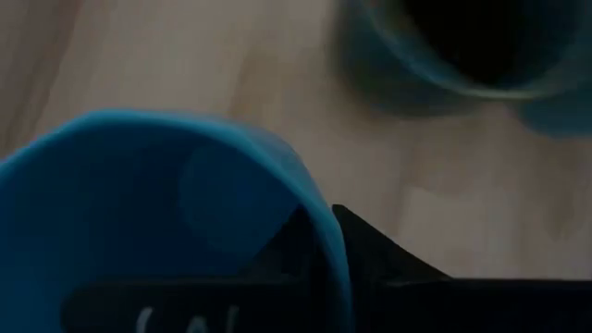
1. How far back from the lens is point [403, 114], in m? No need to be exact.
0.22 metres
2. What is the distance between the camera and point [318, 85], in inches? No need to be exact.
8 inches
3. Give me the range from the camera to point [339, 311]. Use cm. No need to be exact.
7 centimetres
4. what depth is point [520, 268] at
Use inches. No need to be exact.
9 inches
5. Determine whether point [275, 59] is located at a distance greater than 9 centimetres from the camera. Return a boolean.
true
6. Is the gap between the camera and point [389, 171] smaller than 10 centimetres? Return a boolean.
false
